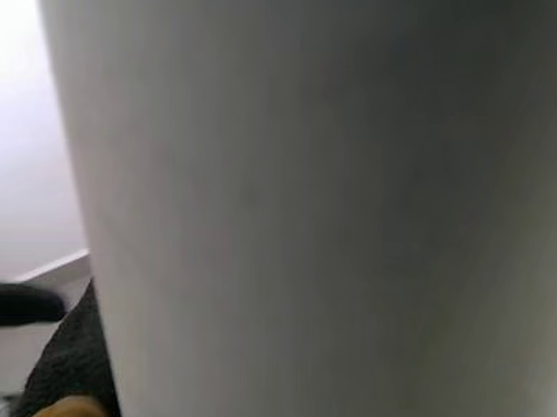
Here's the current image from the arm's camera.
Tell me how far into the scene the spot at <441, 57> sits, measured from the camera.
1.9 in
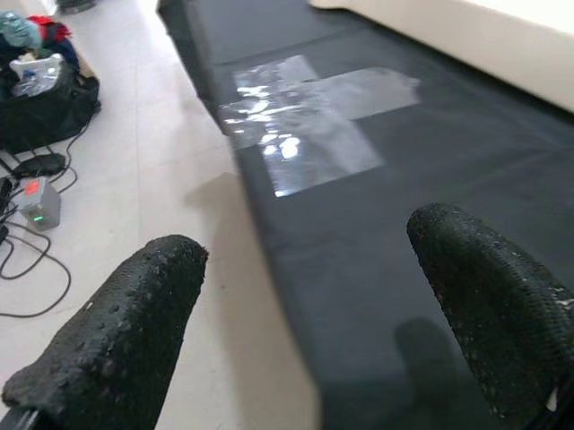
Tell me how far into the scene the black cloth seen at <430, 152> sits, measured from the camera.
9.3 in
